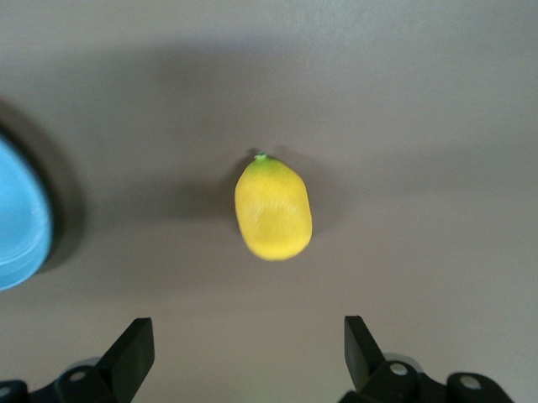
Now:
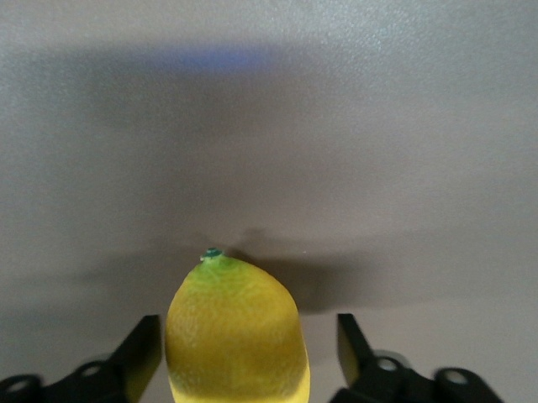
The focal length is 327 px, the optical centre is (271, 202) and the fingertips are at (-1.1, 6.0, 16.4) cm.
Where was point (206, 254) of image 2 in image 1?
[257, 154]
